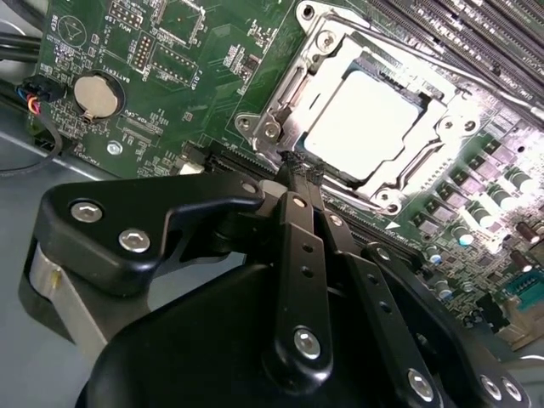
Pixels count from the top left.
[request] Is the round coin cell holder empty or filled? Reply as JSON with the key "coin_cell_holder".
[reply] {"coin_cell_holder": "filled"}
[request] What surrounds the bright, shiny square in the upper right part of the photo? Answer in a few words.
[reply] A metal frame
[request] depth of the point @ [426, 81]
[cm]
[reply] Maybe 15.0 cm.
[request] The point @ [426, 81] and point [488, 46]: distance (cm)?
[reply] Somewhere around 2.7 cm.
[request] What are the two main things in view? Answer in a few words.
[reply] A green circuit board and a black gripper
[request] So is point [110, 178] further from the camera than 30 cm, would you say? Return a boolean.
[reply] false
